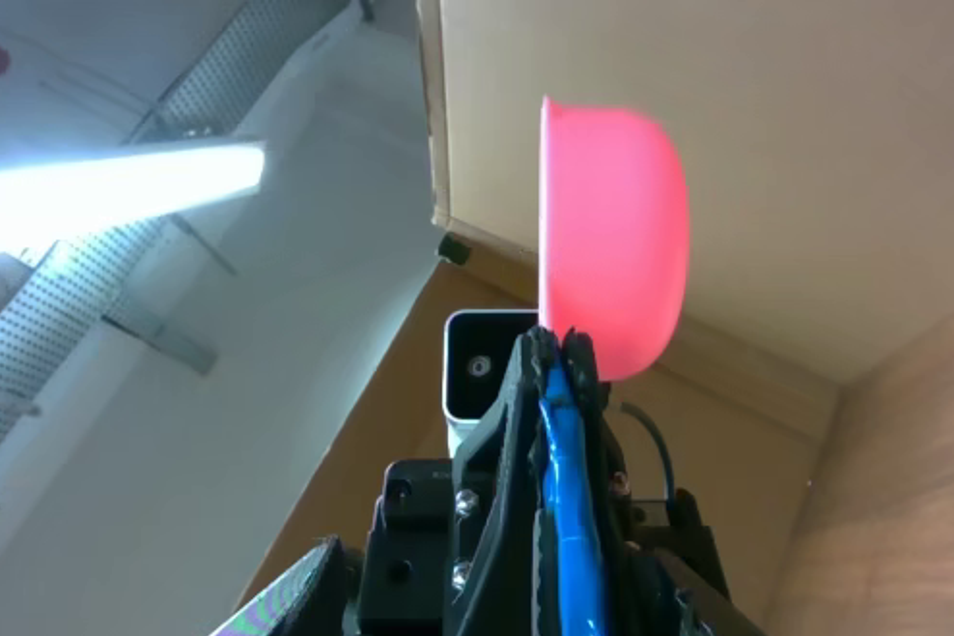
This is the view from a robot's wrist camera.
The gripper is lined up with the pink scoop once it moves 1.0 inches right and 1.7 inches up.
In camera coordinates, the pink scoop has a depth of 5.4 inches.
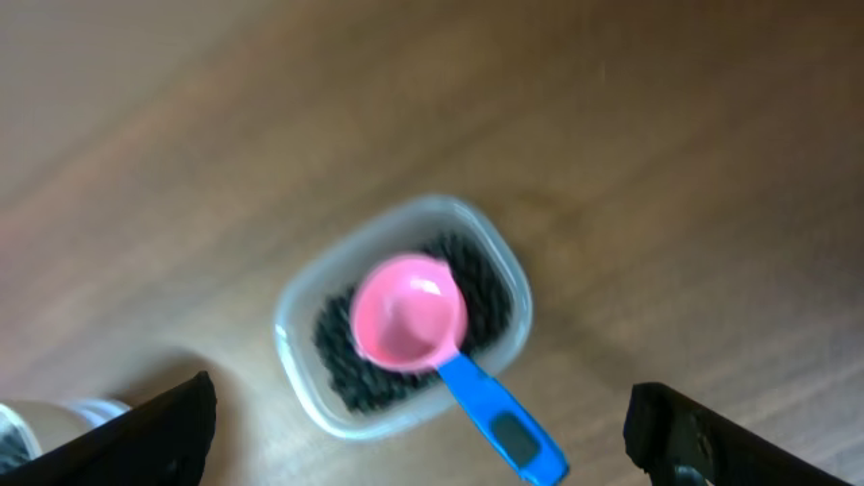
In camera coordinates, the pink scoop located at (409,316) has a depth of 11.5 inches.
